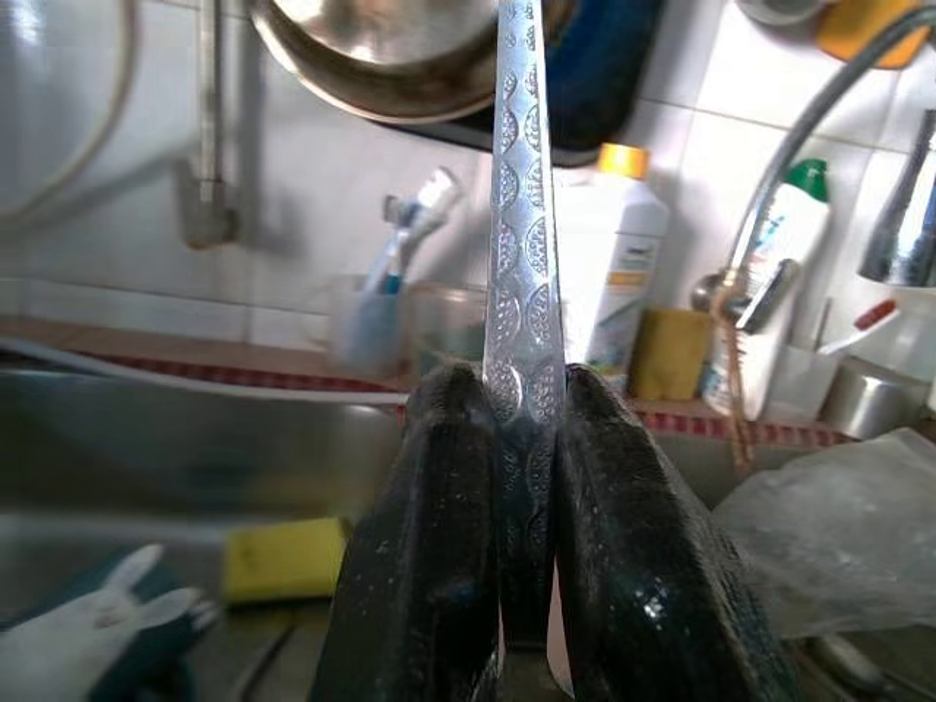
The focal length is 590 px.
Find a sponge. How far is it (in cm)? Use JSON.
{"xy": [281, 562], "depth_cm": 46.3}
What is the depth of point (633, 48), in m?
0.457
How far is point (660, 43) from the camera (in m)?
0.507
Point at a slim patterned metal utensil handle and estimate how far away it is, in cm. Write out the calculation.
Pixel: (524, 366)
Endpoints: (487, 322), (560, 322)
Size in the image = 560 - 487 = 73 px
Physical size ≈ 1.2 cm
Depth = focal length × physical size / size in the image = 590 × 1.2 / 73 = 9.7 cm
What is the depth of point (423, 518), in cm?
6.1
